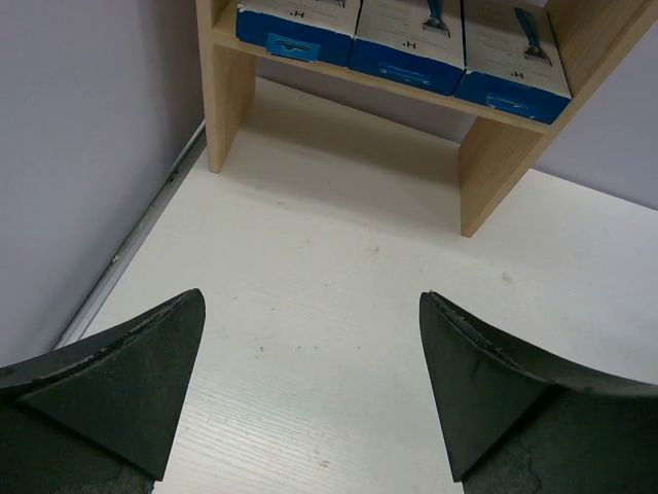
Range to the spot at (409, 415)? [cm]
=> It's about 44.9 cm away.
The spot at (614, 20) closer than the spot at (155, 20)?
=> Yes.
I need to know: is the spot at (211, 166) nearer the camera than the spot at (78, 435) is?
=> No.
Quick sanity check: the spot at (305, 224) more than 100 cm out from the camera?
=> No.
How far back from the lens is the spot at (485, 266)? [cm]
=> 58.3 cm.
